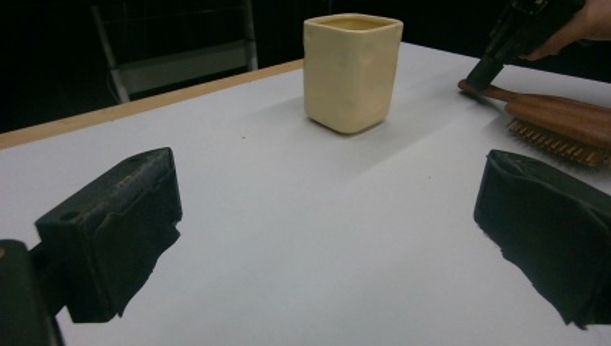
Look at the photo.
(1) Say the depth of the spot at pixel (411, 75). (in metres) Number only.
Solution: 0.521
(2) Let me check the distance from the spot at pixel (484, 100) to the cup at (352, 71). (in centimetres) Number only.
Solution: 24.9
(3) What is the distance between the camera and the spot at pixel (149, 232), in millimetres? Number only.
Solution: 76
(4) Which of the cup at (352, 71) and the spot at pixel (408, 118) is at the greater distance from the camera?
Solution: spot at pixel (408, 118)
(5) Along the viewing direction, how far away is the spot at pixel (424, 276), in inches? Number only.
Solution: 7.9
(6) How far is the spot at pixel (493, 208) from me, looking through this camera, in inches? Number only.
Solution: 3.2
